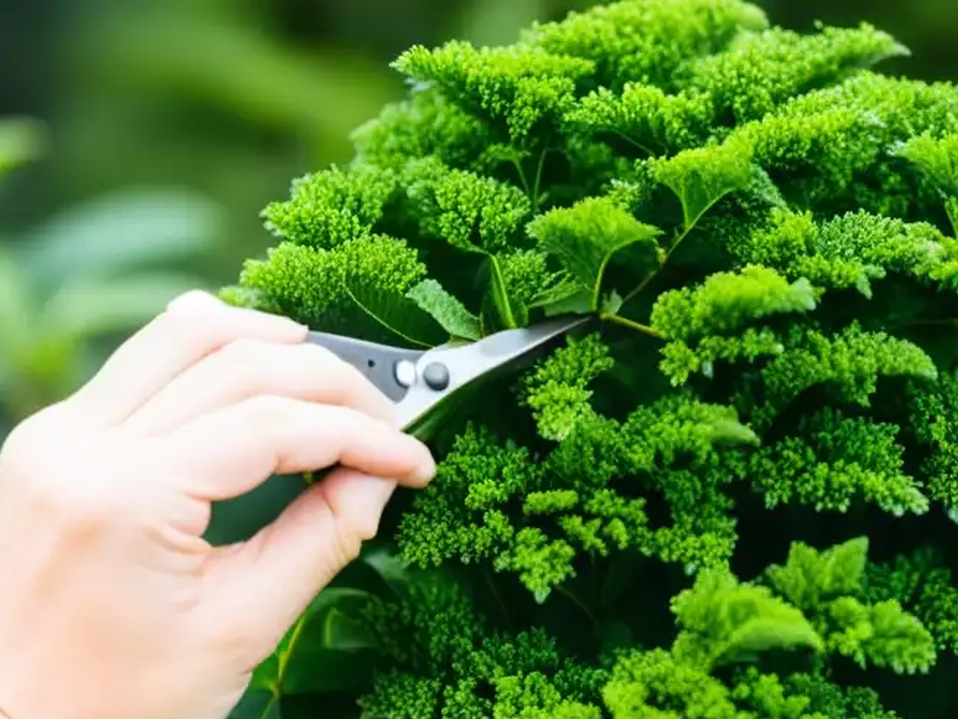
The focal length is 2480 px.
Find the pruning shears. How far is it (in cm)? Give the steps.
Position in the image: (443, 364)
Opposite edges: (308, 342), (590, 319)
Size in the image = sqrt((590 - 308)**2 + (342 - 319)**2) = 283 px
True size ~ 6.7 cm
Depth = focal length * true size / size in the image = 2480 * 6.7 / 283 = 58.7 cm
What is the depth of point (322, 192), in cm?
60.4
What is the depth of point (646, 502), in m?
0.57
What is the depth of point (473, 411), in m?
0.60
